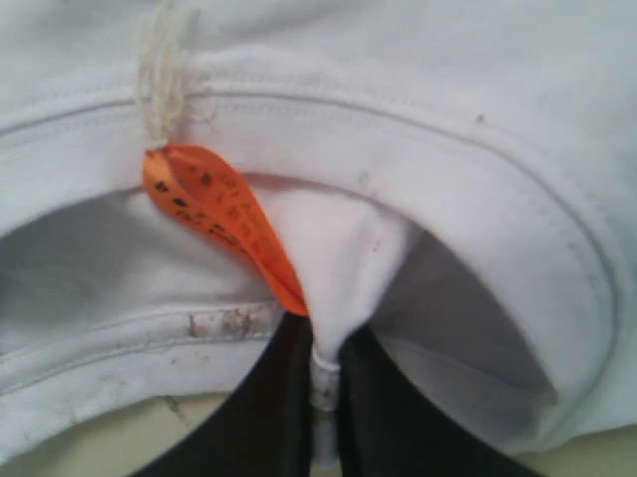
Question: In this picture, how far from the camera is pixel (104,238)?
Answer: 12.2 cm

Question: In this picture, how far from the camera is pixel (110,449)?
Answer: 14.2 cm

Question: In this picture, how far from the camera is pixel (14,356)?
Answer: 13.1 cm

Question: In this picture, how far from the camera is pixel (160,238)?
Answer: 12.2 cm

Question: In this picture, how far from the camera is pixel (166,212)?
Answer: 11.7 cm

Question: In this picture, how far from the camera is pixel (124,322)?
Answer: 13.1 cm

